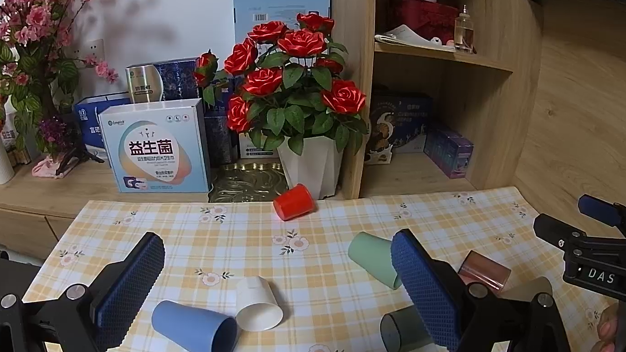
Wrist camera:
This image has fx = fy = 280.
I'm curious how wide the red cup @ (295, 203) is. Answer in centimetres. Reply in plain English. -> From the image, the width of the red cup @ (295, 203) is estimated at 7.6 cm.
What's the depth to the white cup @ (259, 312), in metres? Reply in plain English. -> The estimated depth of the white cup @ (259, 312) from the camera is 0.335 m.
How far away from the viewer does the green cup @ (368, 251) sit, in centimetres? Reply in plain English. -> The z-distance from the camera to the green cup @ (368, 251) is 41.2 cm.
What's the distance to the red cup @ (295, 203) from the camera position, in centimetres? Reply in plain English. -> The red cup @ (295, 203) lies at roughly 55.0 cm from the camera.
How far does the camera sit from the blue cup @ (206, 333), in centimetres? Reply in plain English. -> The camera is separated from the blue cup @ (206, 333) by 26.8 cm.
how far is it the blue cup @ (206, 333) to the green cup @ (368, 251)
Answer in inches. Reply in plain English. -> A straight line from the blue cup @ (206, 333) to the green cup @ (368, 251) would be 10.8 in long.
